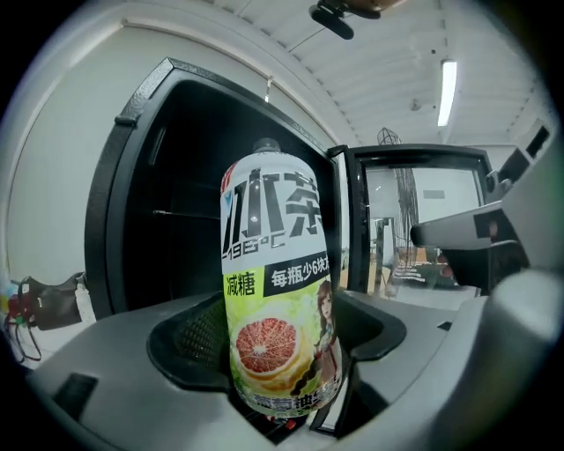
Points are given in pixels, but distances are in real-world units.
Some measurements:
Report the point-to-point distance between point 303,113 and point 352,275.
2.154 metres.
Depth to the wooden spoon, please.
Not found.
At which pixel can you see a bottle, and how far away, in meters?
279,300, 0.055 metres
